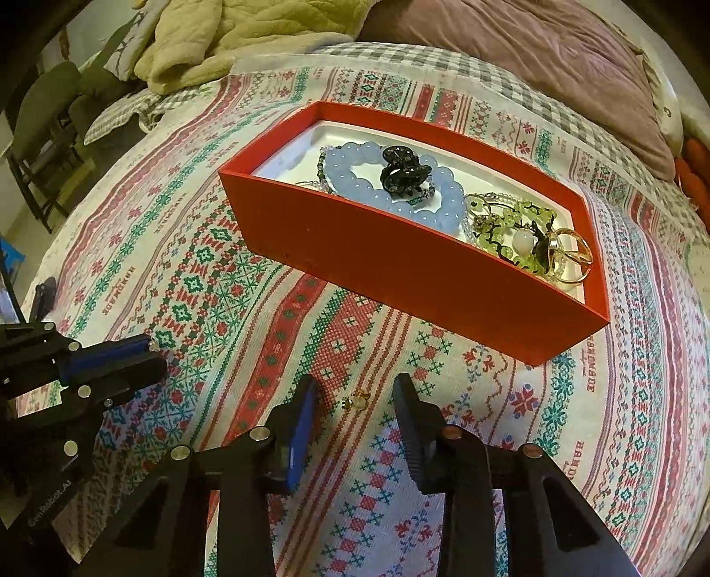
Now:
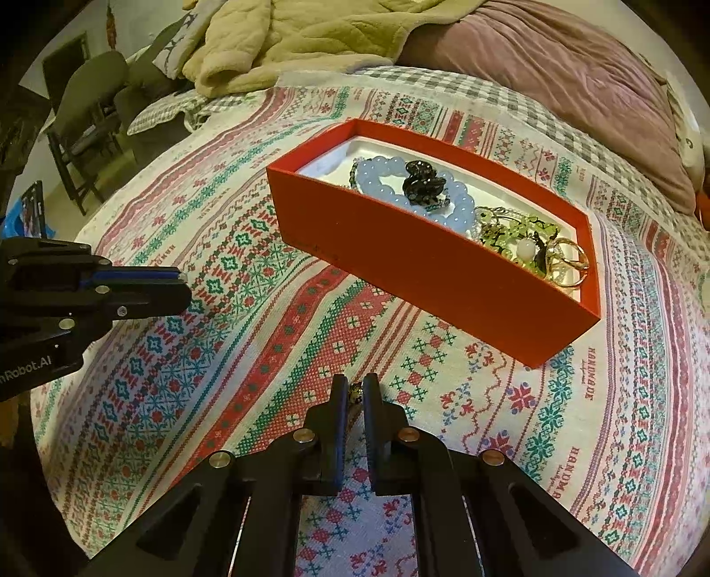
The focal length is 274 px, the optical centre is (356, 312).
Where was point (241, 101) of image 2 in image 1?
[195, 95]
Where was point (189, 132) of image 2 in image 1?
[144, 133]
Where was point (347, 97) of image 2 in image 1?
[307, 78]
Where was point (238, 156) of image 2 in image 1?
[193, 155]
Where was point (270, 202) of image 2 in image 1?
[229, 207]
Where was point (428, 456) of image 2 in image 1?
on the gripper
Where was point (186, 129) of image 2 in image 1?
[142, 131]
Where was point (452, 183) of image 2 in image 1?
[436, 169]
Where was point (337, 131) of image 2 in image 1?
[299, 116]
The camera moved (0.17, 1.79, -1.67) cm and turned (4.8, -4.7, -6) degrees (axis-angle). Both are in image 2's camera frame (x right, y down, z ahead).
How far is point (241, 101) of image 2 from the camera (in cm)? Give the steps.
Same point in image 1: (195, 95)
Lens distortion: too large to triangulate
Depth by eye ≈ 38.6 cm
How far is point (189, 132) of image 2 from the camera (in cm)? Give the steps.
Same point in image 1: (144, 133)
Lens distortion: too large to triangulate
Depth by eye ≈ 49.6 cm
